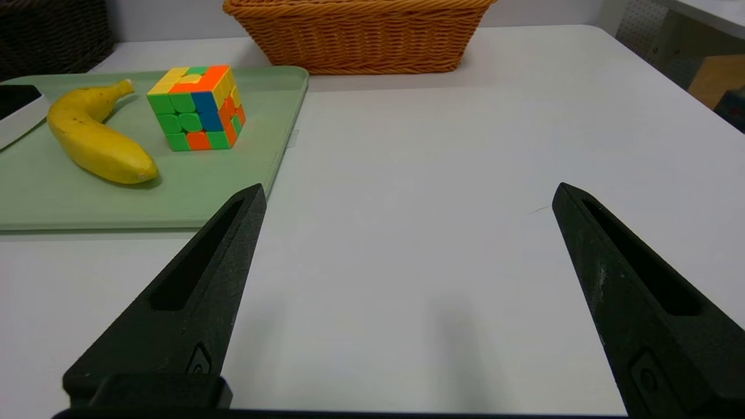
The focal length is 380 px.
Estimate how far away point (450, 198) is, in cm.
27.7
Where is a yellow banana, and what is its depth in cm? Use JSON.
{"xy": [93, 142], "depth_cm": 29.2}
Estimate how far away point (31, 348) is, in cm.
20.1
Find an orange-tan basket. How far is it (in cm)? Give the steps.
Location: (360, 35)
Edge pixels: (252, 37), (471, 37)
Apparent span = 471 - 252 = 219 px
True span ~ 24.3 cm
Depth = focal length * true span / apparent span = 380 * 24.3 / 219 = 42.2 cm
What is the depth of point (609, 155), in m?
0.309
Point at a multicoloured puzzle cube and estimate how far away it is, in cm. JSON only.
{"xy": [196, 107], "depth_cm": 30.8}
